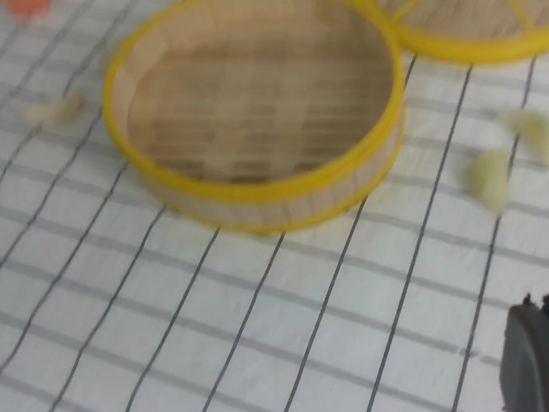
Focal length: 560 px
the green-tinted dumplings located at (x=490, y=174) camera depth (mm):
393
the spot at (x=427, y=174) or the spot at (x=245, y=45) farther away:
spot at (x=245, y=45)
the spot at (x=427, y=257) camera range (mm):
387
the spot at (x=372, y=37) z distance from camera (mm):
441
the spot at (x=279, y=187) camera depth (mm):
365
